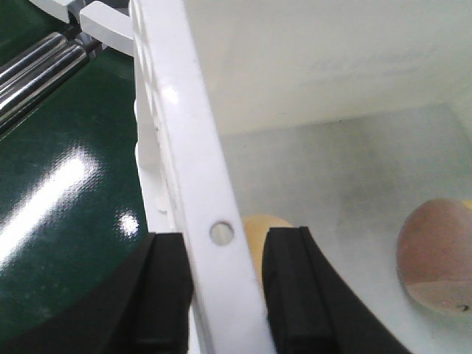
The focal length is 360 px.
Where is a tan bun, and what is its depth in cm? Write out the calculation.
Pixel: (435, 239)
Edges: (434, 200), (434, 309)
Apparent span = 309 - 200 = 109 px
Physical span ~ 8.8 cm
Distance = focal length * physical span / apparent span = 360 * 8.8 / 109 = 29.1 cm
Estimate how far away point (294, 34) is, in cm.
23.8
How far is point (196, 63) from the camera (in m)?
0.114
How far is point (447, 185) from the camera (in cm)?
38.3
